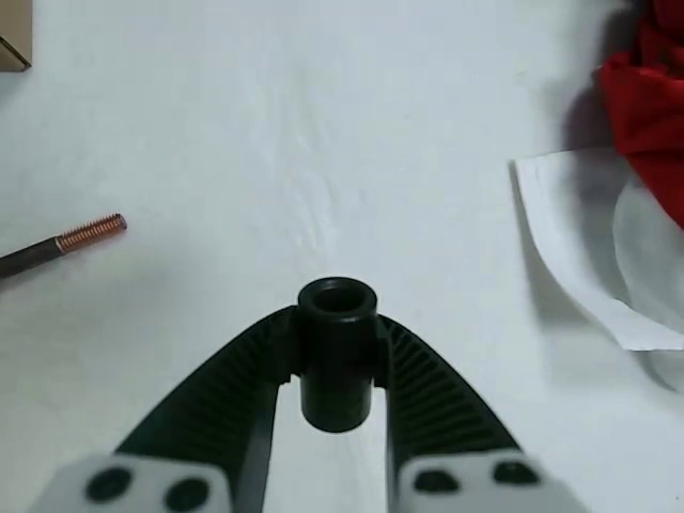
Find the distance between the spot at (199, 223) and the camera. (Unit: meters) Its depth is about 0.235 m.
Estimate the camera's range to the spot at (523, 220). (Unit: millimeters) The camera is 249 mm from the spot at (523, 220).
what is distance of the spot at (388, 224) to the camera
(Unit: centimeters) Around 24.3 cm.
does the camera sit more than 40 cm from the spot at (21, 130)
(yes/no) No
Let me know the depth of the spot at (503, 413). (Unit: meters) It's 0.239 m away.
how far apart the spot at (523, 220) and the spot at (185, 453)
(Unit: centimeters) Approximately 21.0 cm.
